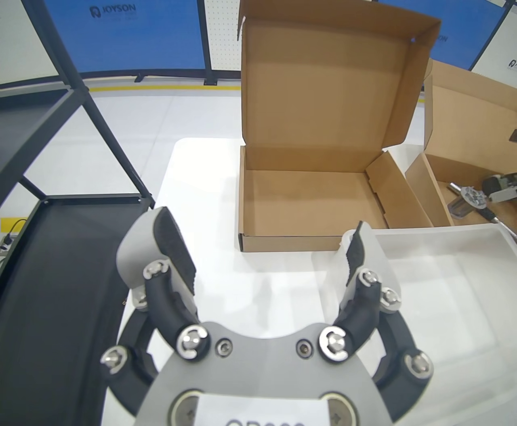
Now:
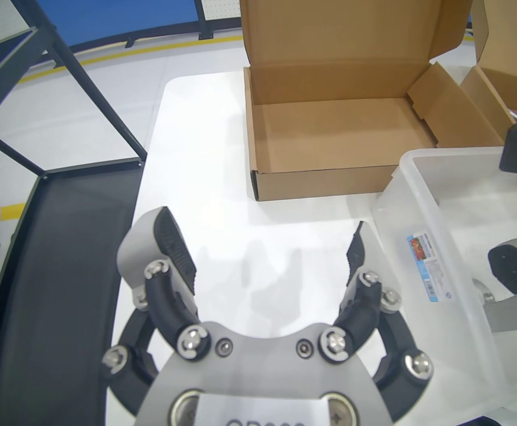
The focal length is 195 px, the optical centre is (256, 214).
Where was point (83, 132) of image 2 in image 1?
[82, 155]
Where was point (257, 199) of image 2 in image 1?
[241, 250]
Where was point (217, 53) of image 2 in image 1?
[218, 99]
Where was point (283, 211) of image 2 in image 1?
[262, 261]
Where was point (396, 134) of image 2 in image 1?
[354, 203]
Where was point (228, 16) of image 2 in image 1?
[232, 69]
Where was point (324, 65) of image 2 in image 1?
[301, 149]
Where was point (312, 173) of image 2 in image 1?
[284, 237]
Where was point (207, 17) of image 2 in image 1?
[213, 67]
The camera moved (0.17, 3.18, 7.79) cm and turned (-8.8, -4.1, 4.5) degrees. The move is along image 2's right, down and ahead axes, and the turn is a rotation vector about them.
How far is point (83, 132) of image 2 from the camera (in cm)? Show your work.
In image 1: (82, 155)
Lens distortion: too large to triangulate
Depth by eye ≈ 129.8 cm
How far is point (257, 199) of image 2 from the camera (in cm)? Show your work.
In image 1: (241, 250)
Lens distortion: small
Corrected for the turn = (241, 250) rotated by (8.8, 4.1, -4.5) degrees = (257, 220)
Shift in y = 220 - 199 = 21 px
Pixels from centre = 220 - 214 = 6 px
Depth = (focal length × move down - pixels from centre × move ahead) / shift = (195 × 3.18 - 6 × 7.79) / 21 = (620.1 - 46.74) / 21 = 573.36 / 21 = 27.3 cm
